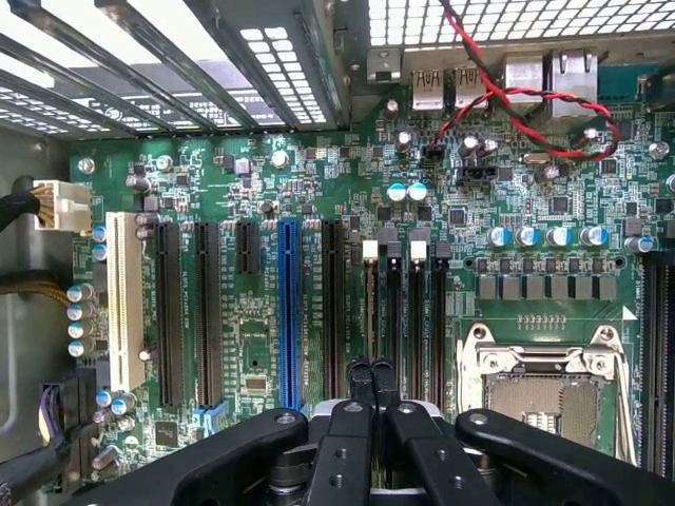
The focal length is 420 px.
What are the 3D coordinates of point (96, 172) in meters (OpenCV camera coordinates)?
(-0.121, -0.043, 0.208)

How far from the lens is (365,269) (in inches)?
7.68

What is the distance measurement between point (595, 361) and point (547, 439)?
110mm

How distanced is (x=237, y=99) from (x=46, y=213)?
0.331ft

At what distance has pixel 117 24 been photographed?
0.332ft

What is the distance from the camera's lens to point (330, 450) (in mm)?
87

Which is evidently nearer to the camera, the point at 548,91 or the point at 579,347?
the point at 548,91

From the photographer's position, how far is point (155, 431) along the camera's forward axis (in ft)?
0.687

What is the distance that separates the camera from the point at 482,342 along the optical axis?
190 mm

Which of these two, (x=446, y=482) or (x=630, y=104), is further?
(x=630, y=104)

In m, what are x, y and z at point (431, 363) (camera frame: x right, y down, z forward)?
(0.044, 0.049, 0.192)

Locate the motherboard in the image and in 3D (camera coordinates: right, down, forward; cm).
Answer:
[252, 348], at (-4.1, 4.4, 20.4)

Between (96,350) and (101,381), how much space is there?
0.052ft

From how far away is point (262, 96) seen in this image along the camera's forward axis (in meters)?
0.149

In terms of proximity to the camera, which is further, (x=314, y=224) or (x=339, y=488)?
(x=314, y=224)

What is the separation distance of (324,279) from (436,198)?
0.064m

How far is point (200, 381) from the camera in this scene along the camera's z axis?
0.199 metres

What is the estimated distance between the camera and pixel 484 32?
0.145 meters
